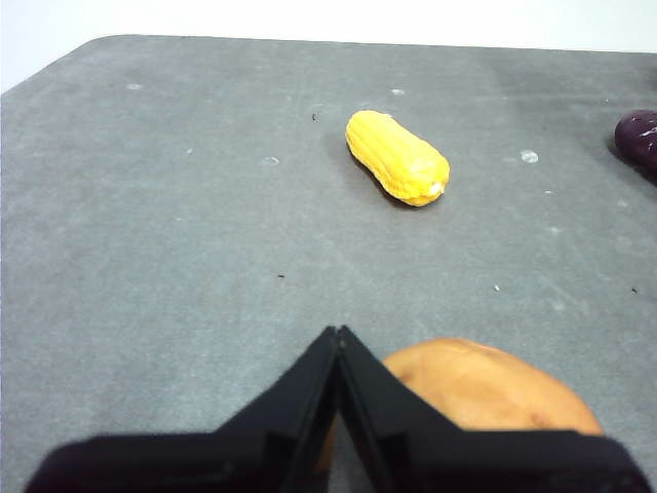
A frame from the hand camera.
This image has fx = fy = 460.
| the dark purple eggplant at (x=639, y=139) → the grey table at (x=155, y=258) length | 39.7 cm |
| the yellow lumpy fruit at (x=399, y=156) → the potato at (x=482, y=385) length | 23.0 cm |
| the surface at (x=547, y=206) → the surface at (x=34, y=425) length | 35.0 cm |
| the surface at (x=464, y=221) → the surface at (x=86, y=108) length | 39.5 cm |
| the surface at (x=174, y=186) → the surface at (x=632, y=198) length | 36.1 cm |
